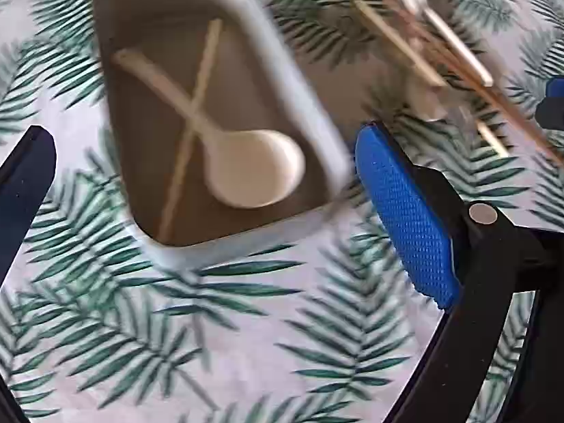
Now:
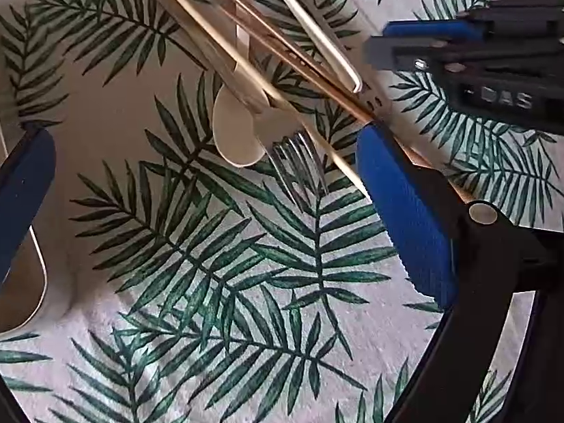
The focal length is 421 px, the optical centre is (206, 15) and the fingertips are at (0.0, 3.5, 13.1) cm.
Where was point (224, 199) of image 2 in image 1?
[416, 147]
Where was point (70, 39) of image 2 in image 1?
[299, 39]
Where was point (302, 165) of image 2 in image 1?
[461, 130]
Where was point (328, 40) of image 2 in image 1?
[470, 55]
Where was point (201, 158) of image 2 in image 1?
[400, 121]
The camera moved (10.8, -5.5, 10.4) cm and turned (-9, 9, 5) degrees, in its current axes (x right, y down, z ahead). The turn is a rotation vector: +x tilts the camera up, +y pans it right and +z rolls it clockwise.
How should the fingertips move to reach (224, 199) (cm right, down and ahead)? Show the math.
Match in image 1: (416, 147)
Lens distortion: noticeable, but triangulation still works here
With the camera's turn undone = (416, 147) rotated by (9, -9, -5) degrees = (341, 57)
Shift in y = 57 - 199 = -142 px
Pixels from centre = 57 - 15 = 42 px
Depth = (focal length * move down - pixels from centre * move ahead) / shift = (421 * (-5.5) - 42 * 10.4) / (-142) = (-2315.5 - 436.8) / (-142) = -2752.3 / (-142) = 19.4 cm
Right of the camera ~ 0.9 cm
Down from the camera ~ 9.1 cm
Offset = (right, down, depth) - fingertips = (0.9, 9.1, 19.4) - (0.0, 3.5, 13.1) = (0.9, 5.6, 6.3) cm
Would the fingertips close on that exact spot? no
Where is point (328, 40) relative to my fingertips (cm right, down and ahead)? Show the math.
Match in image 1: (470, 55)
Lens distortion: noticeable, but triangulation still works here
With the camera's turn undone = (470, 55) rotated by (9, -9, -5) degrees = (385, -31)
Shift in y = -31 - 40 = -71 px
Pixels from centre = -31 - 15 = -46 px
Depth = (focal length * move down - pixels from centre * move ahead) / shift = (421 * (-5.5) - (-46) * 10.4) / (-71) = (-2315.5 - (-478.4)) / (-71) = -1837.1 / (-71) = 25.9 cm
Right of the camera ~ 7.7 cm
Down from the camera ~ 1.6 cm
Offset = (right, down, depth) - fingertips = (7.7, 1.6, 25.9) - (0.0, 3.5, 13.1) = (7.7, -1.9, 12.8) cm
Would the fingertips close on that exact spot? no
